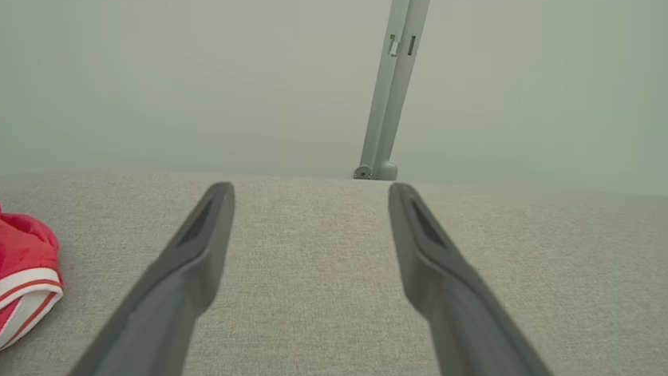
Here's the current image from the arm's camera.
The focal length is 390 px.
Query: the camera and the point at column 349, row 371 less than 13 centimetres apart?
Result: no
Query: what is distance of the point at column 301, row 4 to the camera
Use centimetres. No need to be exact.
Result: 64 centimetres
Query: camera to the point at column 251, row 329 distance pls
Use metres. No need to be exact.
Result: 0.27 metres
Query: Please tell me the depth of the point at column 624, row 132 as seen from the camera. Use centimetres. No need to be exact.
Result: 90 centimetres
